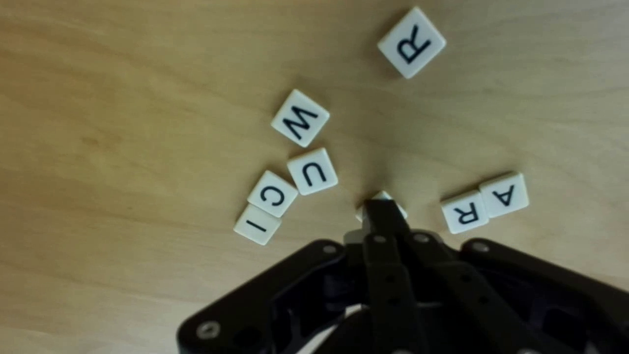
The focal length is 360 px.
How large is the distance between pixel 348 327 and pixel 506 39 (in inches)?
4.75

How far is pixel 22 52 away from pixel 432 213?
0.19 metres

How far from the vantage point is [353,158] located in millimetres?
162

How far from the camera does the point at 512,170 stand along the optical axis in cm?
16.2

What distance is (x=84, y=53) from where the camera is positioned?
0.478 ft

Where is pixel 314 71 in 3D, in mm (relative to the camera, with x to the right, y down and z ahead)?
(-1, -44, 145)

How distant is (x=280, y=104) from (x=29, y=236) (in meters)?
0.16

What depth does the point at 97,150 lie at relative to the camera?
0.545 ft

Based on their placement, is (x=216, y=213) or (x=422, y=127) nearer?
(x=422, y=127)

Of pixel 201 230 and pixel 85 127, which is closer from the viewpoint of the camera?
pixel 85 127

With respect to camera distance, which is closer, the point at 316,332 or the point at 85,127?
the point at 316,332

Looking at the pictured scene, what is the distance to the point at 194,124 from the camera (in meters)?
0.16

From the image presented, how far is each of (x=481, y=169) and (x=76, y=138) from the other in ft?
0.60

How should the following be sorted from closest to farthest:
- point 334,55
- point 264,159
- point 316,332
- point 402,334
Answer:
point 402,334
point 316,332
point 334,55
point 264,159

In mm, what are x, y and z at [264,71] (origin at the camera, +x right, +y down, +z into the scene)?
(-21, -44, 146)

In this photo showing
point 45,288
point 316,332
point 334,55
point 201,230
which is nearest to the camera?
point 316,332

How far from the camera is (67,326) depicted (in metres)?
0.22

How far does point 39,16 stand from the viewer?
140mm

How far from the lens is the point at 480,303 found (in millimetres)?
88

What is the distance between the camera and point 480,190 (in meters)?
0.16

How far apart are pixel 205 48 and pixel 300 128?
49 millimetres

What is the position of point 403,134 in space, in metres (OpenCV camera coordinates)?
(0.038, -0.019, 0.156)

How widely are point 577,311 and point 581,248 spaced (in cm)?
10.4
